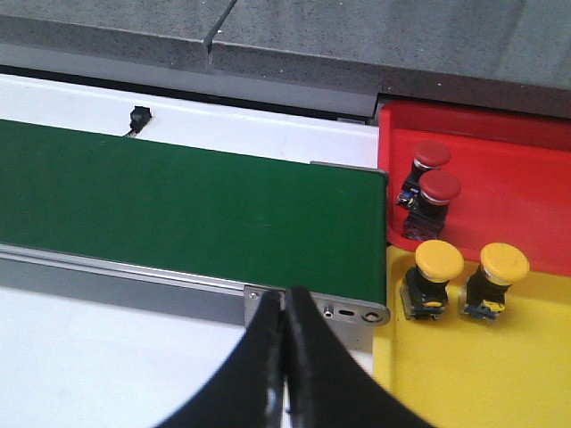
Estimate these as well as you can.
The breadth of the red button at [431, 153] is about 3.5 cm.
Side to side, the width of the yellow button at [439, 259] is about 3.5 cm.
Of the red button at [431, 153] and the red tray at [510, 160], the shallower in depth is the red button.
